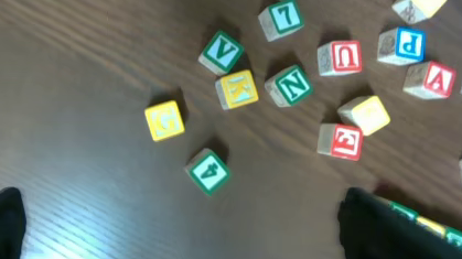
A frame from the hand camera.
Operator: Estimate the width of the green-framed cube at column 218, row 57: is it above 17mm? Return a boolean.
Robot: True
Operator: Is the yellow-topped cube at column 162, row 115 too wide for a 10mm grip? Return a boolean.
Robot: True
Operator: How far should the yellow-topped cube at column 162, row 115 move left/right, up/down and forward/back, in the camera's frame, to reach where the green-framed cube at column 218, row 57 is? [mm]
Robot: right 52, up 53, forward 10
